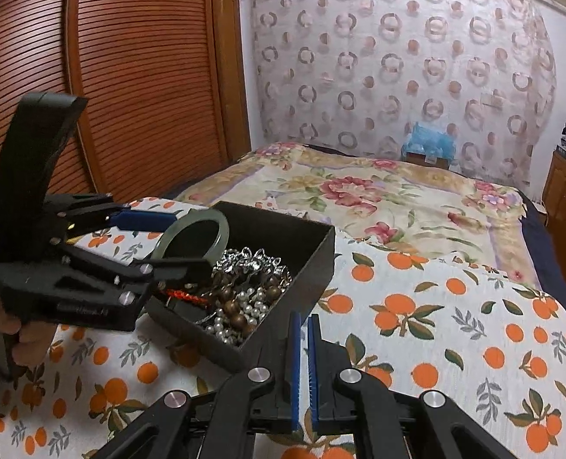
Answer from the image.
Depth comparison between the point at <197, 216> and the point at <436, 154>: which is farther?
the point at <436, 154>
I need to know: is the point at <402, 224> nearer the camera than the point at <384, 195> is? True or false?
true
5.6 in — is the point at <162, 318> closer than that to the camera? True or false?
false
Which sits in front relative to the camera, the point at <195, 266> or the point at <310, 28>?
the point at <195, 266>
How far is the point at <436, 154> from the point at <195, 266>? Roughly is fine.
73 in
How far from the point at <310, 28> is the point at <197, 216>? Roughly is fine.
82 in
